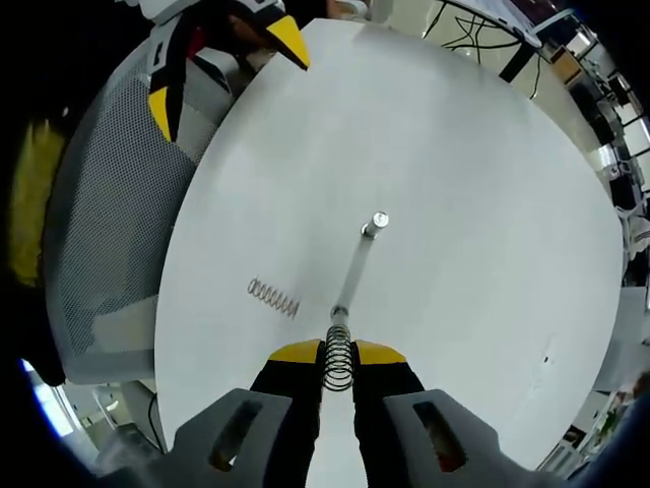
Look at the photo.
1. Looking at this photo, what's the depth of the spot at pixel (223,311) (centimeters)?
20.3cm.
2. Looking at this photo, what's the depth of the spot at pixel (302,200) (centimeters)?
21.0cm.
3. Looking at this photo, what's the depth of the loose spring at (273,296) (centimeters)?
20.3cm.
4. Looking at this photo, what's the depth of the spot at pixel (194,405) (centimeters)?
19.3cm.
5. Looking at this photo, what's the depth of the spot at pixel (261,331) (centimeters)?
20.1cm.
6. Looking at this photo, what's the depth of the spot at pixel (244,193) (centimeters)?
21.2cm.
